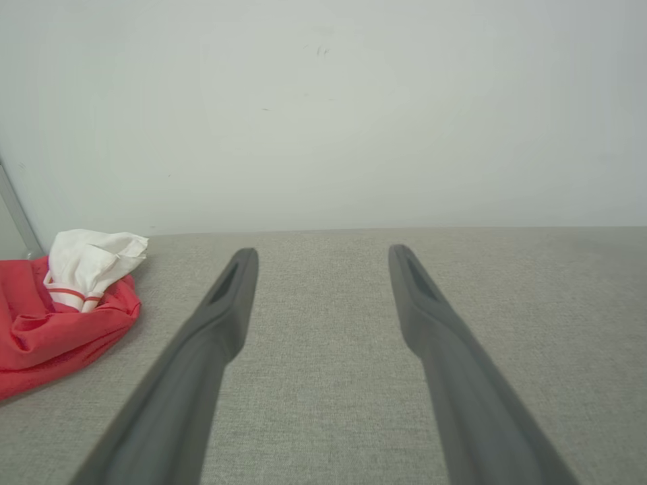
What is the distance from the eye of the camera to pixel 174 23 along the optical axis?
0.546 meters

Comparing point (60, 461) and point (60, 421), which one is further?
point (60, 421)

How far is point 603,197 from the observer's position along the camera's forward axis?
64.3cm

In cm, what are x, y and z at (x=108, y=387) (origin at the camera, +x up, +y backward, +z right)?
(-11.3, -26.0, -16.7)

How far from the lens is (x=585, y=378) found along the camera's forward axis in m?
0.237

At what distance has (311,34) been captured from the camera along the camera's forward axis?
0.544 meters

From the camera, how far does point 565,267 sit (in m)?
0.367

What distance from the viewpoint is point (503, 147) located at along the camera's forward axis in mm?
610

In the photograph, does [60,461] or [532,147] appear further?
[532,147]

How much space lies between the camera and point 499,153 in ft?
2.017

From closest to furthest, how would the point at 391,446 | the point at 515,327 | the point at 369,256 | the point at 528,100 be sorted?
the point at 391,446, the point at 515,327, the point at 369,256, the point at 528,100

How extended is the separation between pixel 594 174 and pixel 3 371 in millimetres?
905

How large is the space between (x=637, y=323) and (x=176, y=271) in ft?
1.588

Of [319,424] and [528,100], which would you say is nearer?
[319,424]

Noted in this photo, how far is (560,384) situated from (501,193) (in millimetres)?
502

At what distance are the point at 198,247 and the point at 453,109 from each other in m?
0.498

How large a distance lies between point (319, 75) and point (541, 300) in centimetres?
49.1

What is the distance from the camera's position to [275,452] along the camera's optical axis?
8.30 inches

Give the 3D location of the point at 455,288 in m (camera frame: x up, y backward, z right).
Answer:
(-0.049, -0.342, 0.139)

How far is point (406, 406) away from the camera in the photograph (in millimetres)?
230

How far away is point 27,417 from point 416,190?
2.053 ft

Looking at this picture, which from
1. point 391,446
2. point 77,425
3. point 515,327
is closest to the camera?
point 391,446

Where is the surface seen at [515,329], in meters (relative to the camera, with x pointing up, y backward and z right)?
(-0.077, -0.285, 0.171)
